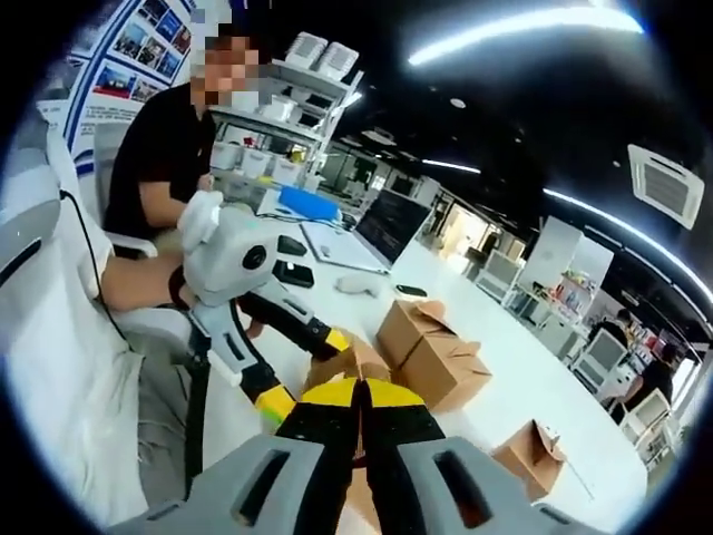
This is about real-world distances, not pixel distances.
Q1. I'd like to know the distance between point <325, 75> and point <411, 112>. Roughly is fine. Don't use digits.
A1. Two hundred thirty-one centimetres.

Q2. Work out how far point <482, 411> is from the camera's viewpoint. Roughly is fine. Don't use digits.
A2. Thirty-two centimetres.

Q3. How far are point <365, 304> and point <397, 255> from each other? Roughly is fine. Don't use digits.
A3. Twenty-seven centimetres.

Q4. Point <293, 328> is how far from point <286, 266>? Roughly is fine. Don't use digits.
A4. Thirty-two centimetres.

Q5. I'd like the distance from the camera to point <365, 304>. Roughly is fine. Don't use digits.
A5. Fifty-two centimetres.

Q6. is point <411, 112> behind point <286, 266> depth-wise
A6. Yes.

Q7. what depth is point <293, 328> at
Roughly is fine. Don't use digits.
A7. Twenty-one centimetres.

